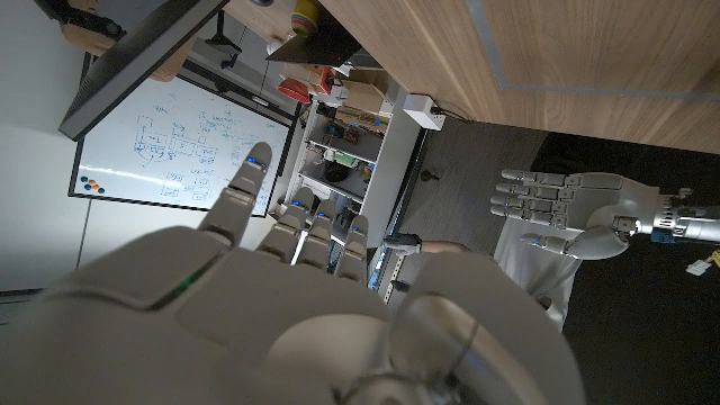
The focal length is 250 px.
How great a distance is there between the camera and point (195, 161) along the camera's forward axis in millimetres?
1730

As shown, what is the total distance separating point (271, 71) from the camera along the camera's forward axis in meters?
2.08

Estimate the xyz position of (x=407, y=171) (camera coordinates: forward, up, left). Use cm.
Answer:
(218.6, 30.0, -46.2)

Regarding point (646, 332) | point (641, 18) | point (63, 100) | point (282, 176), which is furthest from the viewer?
point (282, 176)

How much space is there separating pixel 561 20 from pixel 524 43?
0.06 meters

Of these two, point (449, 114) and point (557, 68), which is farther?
point (449, 114)

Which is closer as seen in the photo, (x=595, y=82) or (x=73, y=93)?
(x=595, y=82)

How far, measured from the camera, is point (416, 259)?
2.09 meters

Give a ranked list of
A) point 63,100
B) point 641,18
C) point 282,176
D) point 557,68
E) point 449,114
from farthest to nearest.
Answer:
point 282,176 → point 63,100 → point 449,114 → point 557,68 → point 641,18

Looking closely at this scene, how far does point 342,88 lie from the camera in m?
1.88

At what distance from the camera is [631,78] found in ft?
1.19

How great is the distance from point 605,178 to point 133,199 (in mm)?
2122

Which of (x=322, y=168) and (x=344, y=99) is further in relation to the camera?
(x=322, y=168)

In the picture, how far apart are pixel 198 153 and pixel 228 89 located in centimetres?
46.5

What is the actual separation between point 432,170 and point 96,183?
2226 mm

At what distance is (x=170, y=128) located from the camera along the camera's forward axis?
157.7 cm

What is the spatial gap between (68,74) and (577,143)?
100.84 inches

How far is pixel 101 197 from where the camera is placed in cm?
145.2

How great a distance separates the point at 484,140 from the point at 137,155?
7.631 ft

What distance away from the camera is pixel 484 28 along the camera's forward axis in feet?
1.23

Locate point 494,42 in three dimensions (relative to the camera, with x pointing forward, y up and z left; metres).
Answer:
(0.395, 0.243, -0.221)

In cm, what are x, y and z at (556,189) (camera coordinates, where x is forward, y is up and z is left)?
(42.1, 3.0, -34.0)

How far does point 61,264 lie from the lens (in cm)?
160.1
